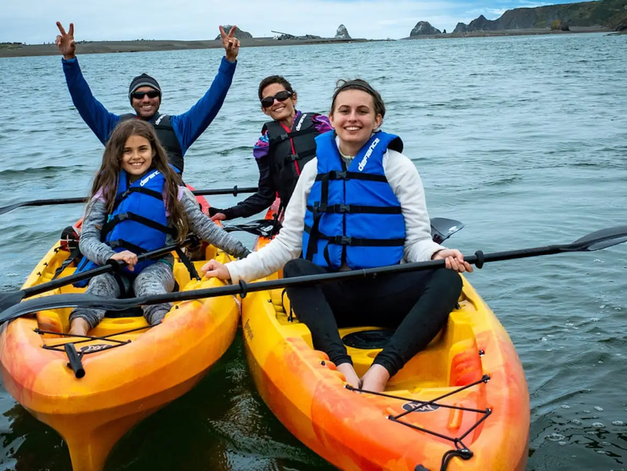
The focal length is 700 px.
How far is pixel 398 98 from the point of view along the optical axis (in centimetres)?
2088

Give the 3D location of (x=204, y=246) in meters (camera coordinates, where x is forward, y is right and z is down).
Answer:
(5.18, -0.81, 0.08)

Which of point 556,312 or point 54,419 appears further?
point 556,312

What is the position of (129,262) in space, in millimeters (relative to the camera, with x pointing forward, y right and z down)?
(3786, -1002, 146)

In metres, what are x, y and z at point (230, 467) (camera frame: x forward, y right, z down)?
(3.38, -0.40, 1.12)

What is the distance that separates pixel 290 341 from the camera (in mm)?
3301

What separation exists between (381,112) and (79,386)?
1941 mm

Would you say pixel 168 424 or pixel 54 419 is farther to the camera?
pixel 168 424

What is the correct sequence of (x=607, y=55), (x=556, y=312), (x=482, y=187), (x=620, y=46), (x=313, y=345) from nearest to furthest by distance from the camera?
(x=313, y=345)
(x=556, y=312)
(x=482, y=187)
(x=607, y=55)
(x=620, y=46)

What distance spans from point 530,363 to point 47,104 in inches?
887

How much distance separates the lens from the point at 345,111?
350 centimetres

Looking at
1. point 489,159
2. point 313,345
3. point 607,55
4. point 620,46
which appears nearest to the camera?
point 313,345

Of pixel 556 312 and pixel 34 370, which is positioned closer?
pixel 34 370

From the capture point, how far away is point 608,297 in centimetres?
536

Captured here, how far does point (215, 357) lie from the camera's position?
3.80m

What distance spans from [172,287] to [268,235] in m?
1.16

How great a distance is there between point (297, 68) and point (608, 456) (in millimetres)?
39654

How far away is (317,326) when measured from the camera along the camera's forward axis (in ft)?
11.0

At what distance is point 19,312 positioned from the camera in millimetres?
3358

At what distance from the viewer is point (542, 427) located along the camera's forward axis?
12.1 ft

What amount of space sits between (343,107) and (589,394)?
7.14 ft

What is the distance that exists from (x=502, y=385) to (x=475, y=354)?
0.96 ft

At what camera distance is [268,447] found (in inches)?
138
